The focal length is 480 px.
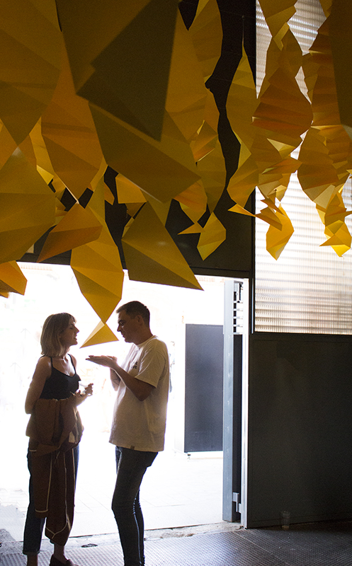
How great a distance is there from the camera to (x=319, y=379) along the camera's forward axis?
368 centimetres

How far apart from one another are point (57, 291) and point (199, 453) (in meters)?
3.12

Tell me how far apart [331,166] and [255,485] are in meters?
3.49

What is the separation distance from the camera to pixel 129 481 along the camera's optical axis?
2.43m

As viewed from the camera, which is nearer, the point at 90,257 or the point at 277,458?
the point at 90,257

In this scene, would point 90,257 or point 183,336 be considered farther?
point 183,336

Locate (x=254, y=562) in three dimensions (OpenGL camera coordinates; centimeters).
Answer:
(47, -168, -286)

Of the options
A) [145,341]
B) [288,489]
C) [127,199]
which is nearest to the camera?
[127,199]

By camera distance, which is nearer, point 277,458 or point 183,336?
point 277,458

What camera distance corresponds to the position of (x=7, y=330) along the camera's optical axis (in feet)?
22.9

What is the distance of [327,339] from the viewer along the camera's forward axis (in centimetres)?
375

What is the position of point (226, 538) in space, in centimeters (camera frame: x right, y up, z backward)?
(35, -173, -324)

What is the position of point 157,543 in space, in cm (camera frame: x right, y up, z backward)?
(-12, -172, -314)

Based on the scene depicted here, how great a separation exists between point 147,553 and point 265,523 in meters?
0.93

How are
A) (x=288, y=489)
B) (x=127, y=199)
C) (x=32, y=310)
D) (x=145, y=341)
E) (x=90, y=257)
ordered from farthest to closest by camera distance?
1. (x=32, y=310)
2. (x=288, y=489)
3. (x=145, y=341)
4. (x=127, y=199)
5. (x=90, y=257)

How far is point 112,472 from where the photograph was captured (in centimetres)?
525

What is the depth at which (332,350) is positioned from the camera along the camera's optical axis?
3.76 m

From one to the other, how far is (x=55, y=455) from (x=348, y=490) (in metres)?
2.34

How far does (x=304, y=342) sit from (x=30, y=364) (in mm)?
4450

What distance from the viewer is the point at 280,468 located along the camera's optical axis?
350cm

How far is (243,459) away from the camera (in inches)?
135

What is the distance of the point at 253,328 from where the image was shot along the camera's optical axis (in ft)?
11.6

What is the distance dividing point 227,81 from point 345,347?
2.25m
